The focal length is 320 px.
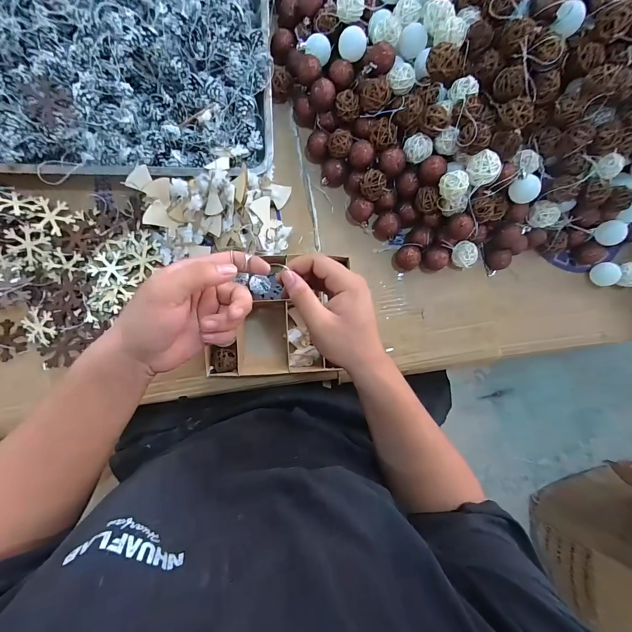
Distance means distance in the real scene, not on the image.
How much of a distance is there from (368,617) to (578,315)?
613 millimetres

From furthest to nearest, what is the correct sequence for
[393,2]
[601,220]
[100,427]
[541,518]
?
[541,518] → [601,220] → [393,2] → [100,427]

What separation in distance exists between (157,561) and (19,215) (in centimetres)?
47.1

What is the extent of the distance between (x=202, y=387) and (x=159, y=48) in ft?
1.530

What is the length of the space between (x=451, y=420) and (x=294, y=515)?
46.36 inches

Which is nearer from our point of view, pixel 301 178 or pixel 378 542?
pixel 378 542

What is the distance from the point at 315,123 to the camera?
1.647 feet

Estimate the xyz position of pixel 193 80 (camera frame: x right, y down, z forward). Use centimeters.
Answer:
(-16.9, -32.5, 44.7)

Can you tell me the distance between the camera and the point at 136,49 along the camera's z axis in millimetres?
419

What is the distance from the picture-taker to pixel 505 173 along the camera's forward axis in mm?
450

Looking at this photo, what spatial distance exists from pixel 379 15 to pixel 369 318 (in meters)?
0.440

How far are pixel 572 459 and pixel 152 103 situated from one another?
5.553 ft

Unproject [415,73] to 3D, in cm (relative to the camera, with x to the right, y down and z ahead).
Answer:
(13.6, -33.3, 44.5)

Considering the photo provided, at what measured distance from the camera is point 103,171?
0.457m

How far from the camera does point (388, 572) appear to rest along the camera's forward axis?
0.736 ft

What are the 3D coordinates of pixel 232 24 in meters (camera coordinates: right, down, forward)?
(-0.117, -0.410, 0.454)

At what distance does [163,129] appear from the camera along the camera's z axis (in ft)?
1.455

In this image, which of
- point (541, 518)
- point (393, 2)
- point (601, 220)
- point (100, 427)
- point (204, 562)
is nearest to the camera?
point (204, 562)

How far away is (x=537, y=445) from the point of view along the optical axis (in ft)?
4.216

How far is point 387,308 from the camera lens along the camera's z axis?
0.515 meters

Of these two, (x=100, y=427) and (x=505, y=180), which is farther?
(x=505, y=180)

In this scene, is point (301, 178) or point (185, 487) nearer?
point (185, 487)

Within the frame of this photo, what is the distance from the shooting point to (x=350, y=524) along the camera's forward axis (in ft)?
0.835
